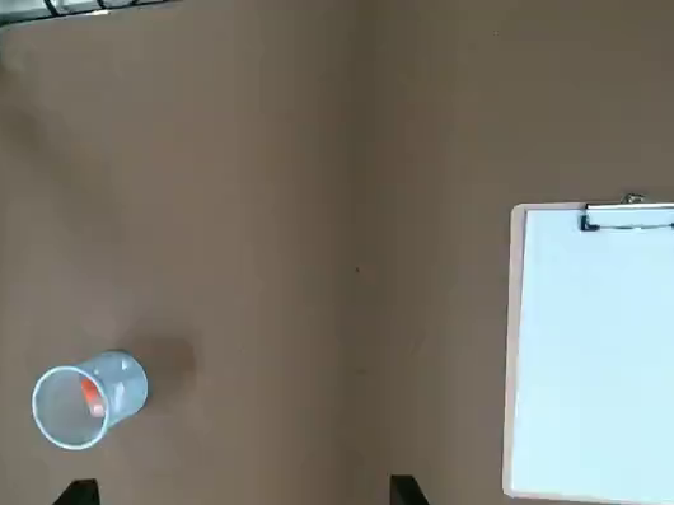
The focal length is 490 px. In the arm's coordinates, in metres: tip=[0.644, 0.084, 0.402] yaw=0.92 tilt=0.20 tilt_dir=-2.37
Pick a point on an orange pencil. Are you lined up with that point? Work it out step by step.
Orange pencil: at (92, 396)
Spot straight below the gripper: (340, 325)
Gap right in the picture ≈ -0.274 m
Gap up in the picture ≈ -0.078 m
Picture right, in the arm's axes = (cos(yaw), sin(yaw)) = (cos(0.92), sin(0.92)) = (0.606, 0.796)
Picture up, in the arm's axes = (-sin(yaw), cos(yaw)) = (-0.796, 0.606)
Move = gap right × picture right + gap up × picture up = -0.274 × (0.606, 0.796) + (-0.078) × (-0.796, 0.606) = (-0.104, -0.265) m
New position = tip + move = (0.644, 0.084) + (-0.104, -0.265) = (0.540, -0.181) m
Distance to move = √((-0.104)² + (-0.265)²) = 0.285 m
Lined up (within 0.02 m)? 0.285 ≥ 0.02, so no
